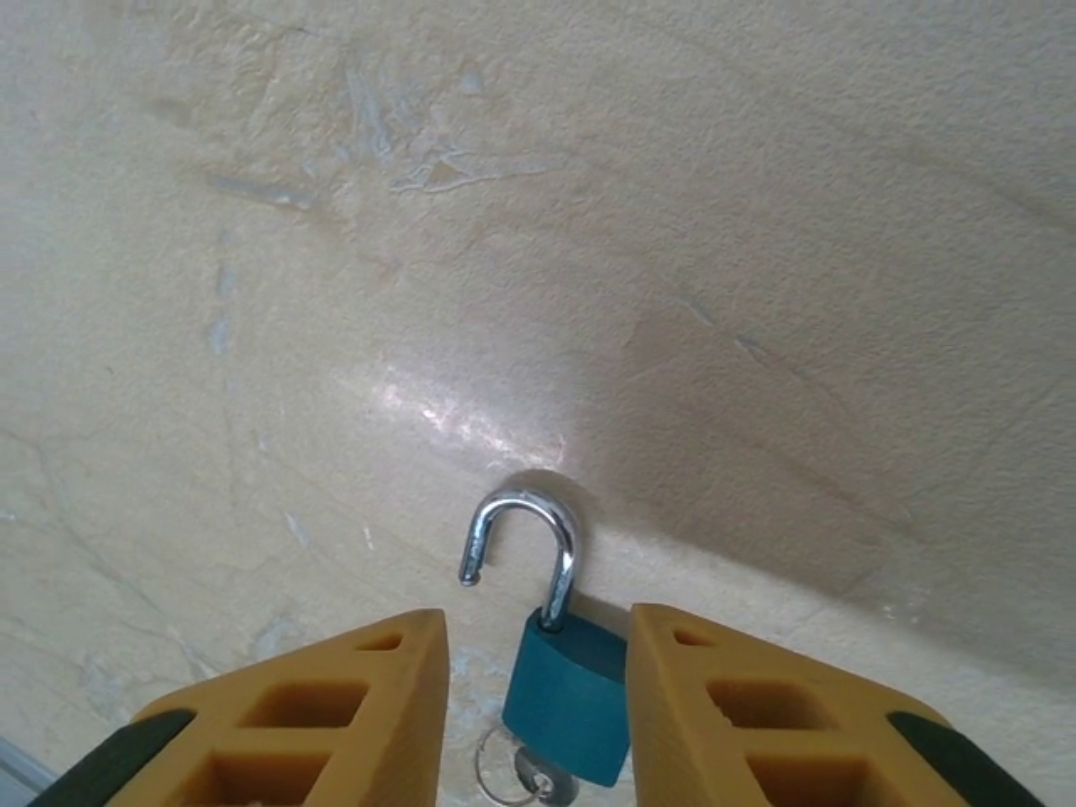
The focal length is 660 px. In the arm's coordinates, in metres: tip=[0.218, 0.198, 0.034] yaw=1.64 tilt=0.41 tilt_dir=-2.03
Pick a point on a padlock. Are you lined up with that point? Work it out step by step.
Padlock: pixel (569, 715)
Spot straight below the gripper: (589, 557)
Error right in the image: about -0.001 m
Error up in the image: about -0.027 m
Image right, in the arm's axes = (cos(yaw), sin(yaw)) = (cos(1.64), sin(1.64)) = (-0.069, 0.998)
Image up, in the arm's axes = (-sin(yaw), cos(yaw)) = (-0.998, -0.069)
Move = error right * image right + error up * image up = -0.001 * (-0.069, 0.998) + (-0.027) * (-0.998, -0.069) = (0.027, 0.001) m
New position = tip + move = (0.218, 0.198) + (0.027, 0.001) = (0.245, 0.199) m
Length of the move = sqrt(0.027^2 + 0.001^2) = 0.027 m
Lined up (within 0.02 m)? 0.027 >= 0.02, so no
